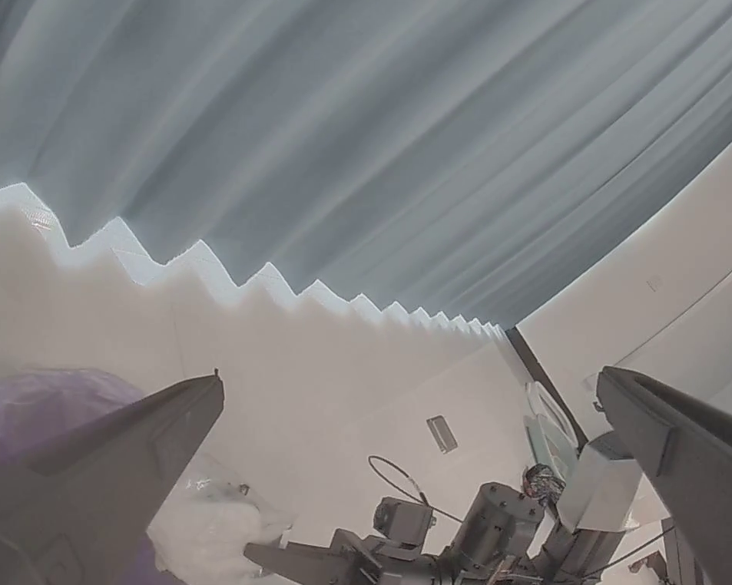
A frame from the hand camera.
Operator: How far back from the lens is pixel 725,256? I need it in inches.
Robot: 73.3 inches
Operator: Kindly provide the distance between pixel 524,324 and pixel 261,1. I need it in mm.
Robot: 2561 millimeters
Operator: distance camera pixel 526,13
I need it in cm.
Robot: 55.4 centimeters
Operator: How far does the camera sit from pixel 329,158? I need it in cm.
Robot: 73.4 centimeters
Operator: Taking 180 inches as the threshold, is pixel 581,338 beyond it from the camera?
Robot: no
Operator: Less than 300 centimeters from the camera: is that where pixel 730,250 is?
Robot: yes
